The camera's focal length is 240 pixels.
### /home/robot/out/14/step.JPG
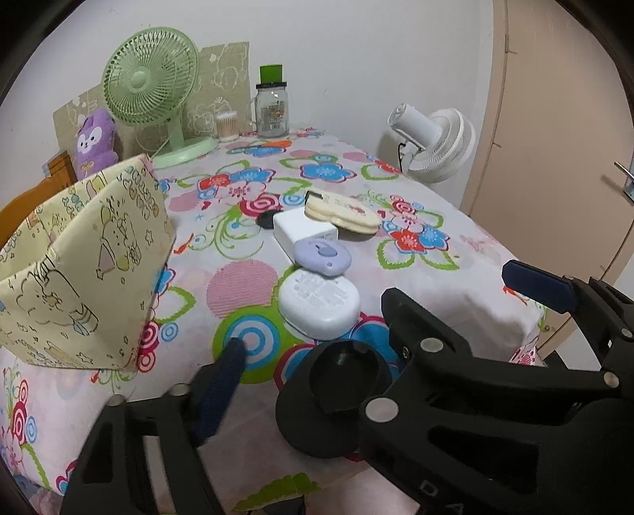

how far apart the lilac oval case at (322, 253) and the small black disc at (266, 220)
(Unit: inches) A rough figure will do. 4 inches
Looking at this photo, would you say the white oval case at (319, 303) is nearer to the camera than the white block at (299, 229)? yes
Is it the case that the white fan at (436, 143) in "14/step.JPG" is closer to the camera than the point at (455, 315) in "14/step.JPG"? no
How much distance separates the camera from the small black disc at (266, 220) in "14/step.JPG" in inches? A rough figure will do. 9 inches
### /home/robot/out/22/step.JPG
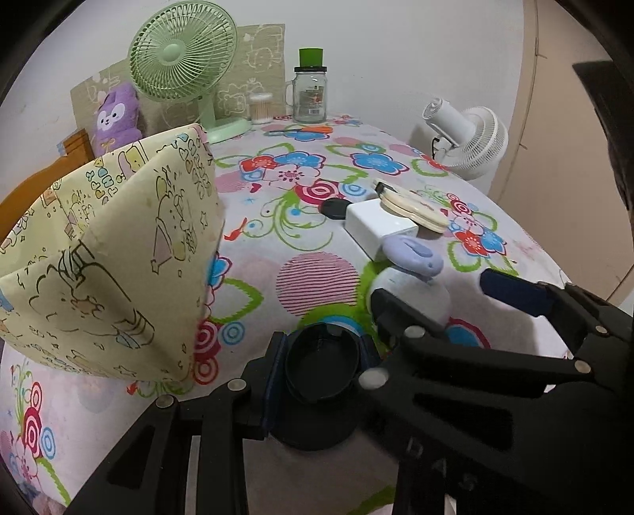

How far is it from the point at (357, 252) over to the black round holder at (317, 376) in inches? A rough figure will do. 4 inches
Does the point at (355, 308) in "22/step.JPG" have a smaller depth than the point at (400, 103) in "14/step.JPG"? yes
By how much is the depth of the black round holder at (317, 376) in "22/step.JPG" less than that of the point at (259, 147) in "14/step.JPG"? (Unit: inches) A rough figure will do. 13 inches
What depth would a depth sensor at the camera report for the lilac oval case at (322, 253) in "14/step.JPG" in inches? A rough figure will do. 6 inches
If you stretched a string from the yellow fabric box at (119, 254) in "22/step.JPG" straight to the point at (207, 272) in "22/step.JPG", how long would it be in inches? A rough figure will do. 4 inches
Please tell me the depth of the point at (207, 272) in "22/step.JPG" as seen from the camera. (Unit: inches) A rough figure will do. 6 inches
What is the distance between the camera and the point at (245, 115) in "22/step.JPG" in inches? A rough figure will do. 20 inches
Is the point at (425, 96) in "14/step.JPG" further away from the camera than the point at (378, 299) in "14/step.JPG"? yes
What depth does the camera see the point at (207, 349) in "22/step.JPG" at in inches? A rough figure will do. 5 inches
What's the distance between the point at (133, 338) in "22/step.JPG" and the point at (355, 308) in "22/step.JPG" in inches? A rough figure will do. 5 inches
